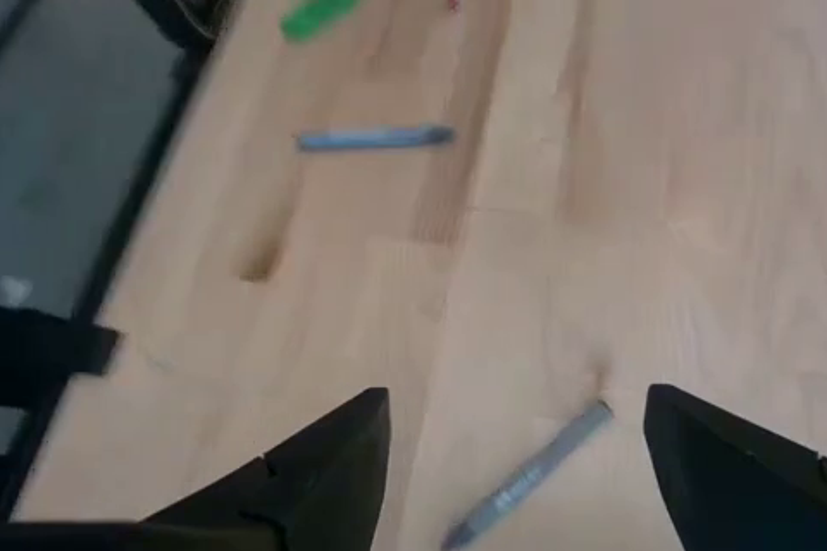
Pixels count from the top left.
(1) How far does the green eraser at (305, 26) sit to either side of the jaws?
Solution: Left by 4.2 inches.
(2) Is the grey crayon at (538, 467) sitting left or right of the fingertips?
Solution: Right.
(3) Check the wrist cam and decide if the hand goes up or down to aim at the green eraser at (305, 26).
Solution: Up.
(4) The grey crayon at (538, 467) — how far ahead of the fingertips along the approach axis?
Solution: 3.7 inches.
